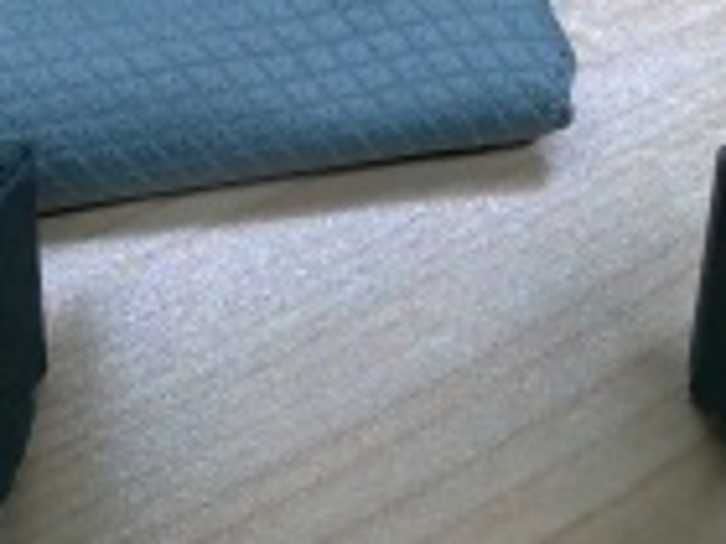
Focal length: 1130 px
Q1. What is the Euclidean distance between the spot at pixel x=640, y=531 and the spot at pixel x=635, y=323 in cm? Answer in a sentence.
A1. Going straight from the spot at pixel x=640, y=531 to the spot at pixel x=635, y=323 covers 2.0cm.

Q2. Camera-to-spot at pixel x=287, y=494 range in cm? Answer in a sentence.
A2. Looking through the camera, the spot at pixel x=287, y=494 is about 10.3cm away.

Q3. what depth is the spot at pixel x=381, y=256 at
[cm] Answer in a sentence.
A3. The depth of the spot at pixel x=381, y=256 is 11.3cm.

